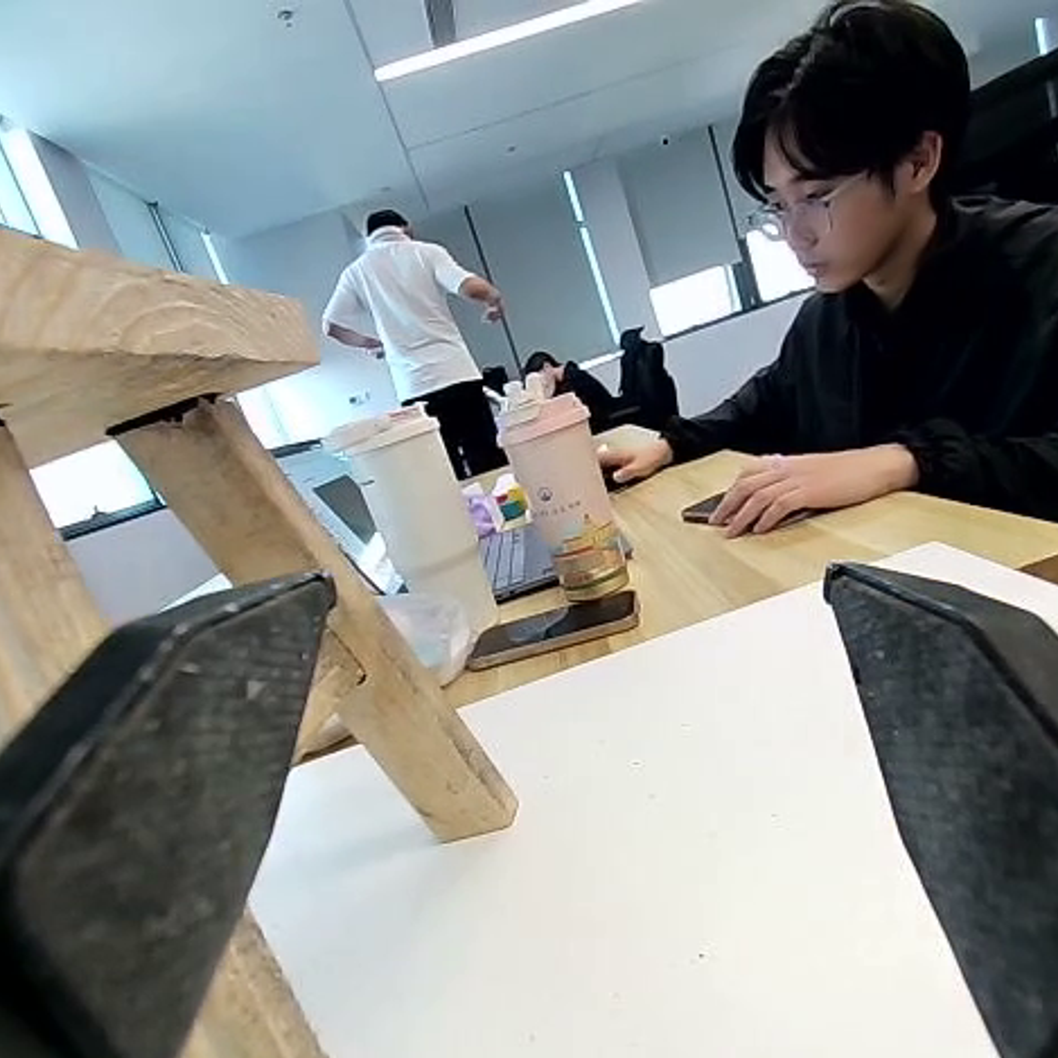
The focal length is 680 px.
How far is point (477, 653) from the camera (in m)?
0.568
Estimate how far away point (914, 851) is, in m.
0.082
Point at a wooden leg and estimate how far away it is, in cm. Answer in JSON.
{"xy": [222, 483], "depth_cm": 22.6}
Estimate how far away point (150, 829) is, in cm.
6.1
